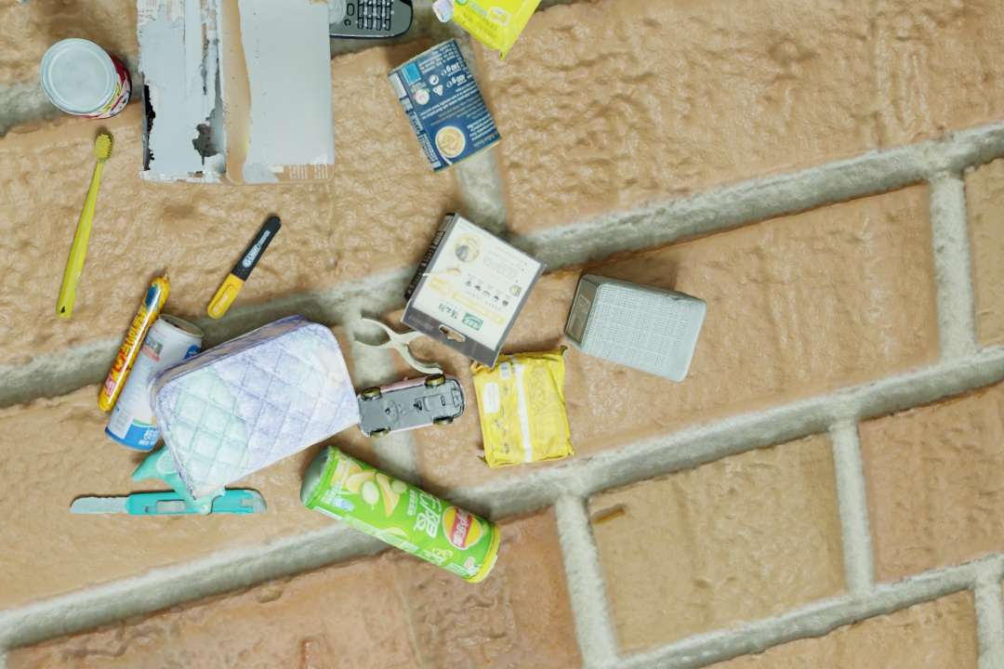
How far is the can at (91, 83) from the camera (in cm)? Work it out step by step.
Edges: (39, 78), (130, 78)
Physical size across the view ≈ 8.4 cm
Size in the image = 130 − 39 = 91 px
Focal length ≈ 850 px
Distance = focal length × physical size ÷ size in the image = 850 × 8.4 ÷ 91 = 78.5 cm
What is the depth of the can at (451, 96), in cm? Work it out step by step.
Edges: (419, 53), (470, 156)
Physical size across the view ≈ 11.3 cm
Size in the image = √((470 − 419)² + (156 − 53)²) = 115 px
Distance = focal length × physical size ÷ size in the image = 850 × 11.3 ÷ 115 = 83.5 cm
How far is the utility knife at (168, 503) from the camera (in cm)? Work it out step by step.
Edges: (70, 504), (265, 501)
Physical size across the view ≈ 21.0 cm
Size in the image = √((265 − 70)² + (504 − 501)²) = 195 px
Distance = focal length × physical size ÷ size in the image = 850 × 21.0 ÷ 195 = 91.5 cm
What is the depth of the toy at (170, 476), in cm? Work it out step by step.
Edges: (142, 462), (211, 512)
Physical size across the view ≈ 9.1 cm
Size in the image = √((211 − 142)² + (512 − 462)²) = 85 px
Distance = focal length × physical size ÷ size in the image = 850 × 9.1 ÷ 85 = 91.0 cm
